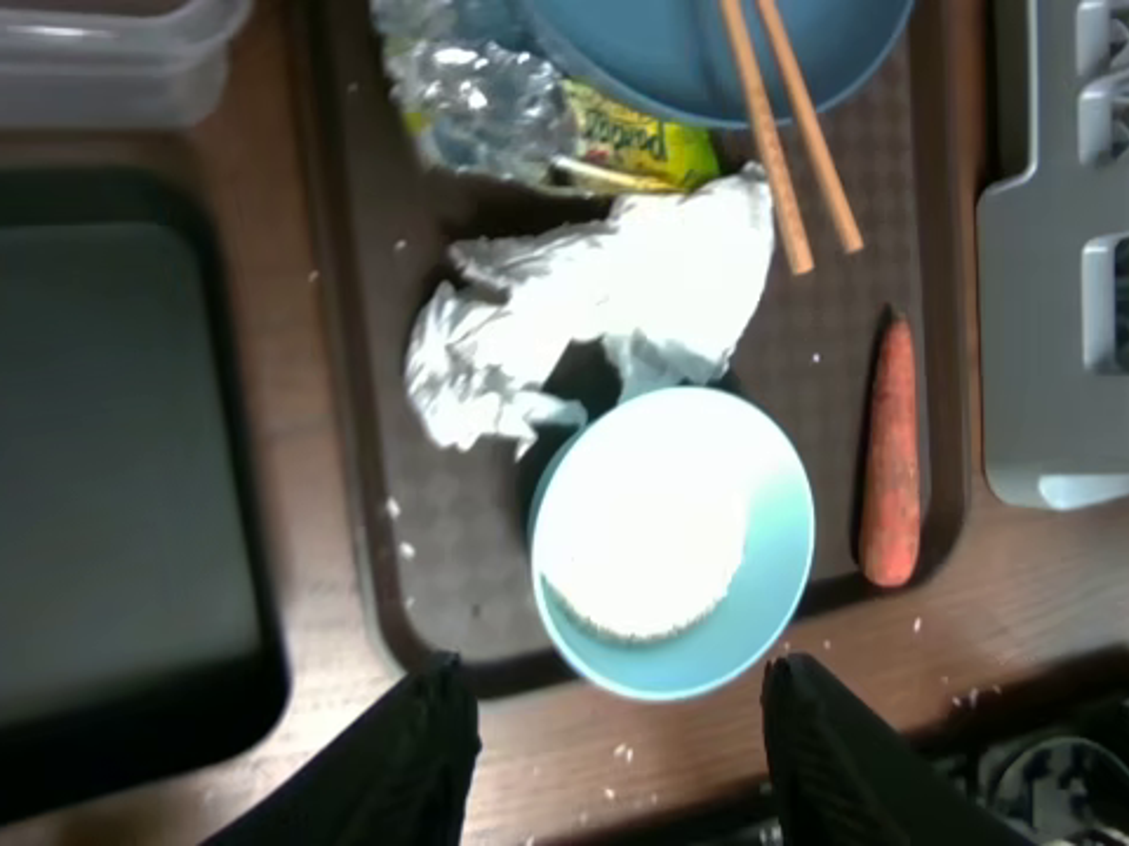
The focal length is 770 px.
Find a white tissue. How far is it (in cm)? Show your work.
Pixel: (643, 280)
Opposite edges: (407, 369), (767, 270)
Size in pixels = sqrt((767 - 407)**2 + (369 - 270)**2) = 373 px
Actual size ~ 15.0 cm
Depth = focal length * actual size / size in pixels = 770 * 15.0 / 373 = 31.0 cm
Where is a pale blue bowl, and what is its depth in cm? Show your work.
Pixel: (695, 421)
Opposite edges: (672, 388), (672, 699)
Size in pixels = 699 - 388 = 311 px
Actual size ~ 12.1 cm
Depth = focal length * actual size / size in pixels = 770 * 12.1 / 311 = 30.0 cm
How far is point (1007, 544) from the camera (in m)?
0.429
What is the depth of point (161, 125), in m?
0.249
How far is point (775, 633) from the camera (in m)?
0.309
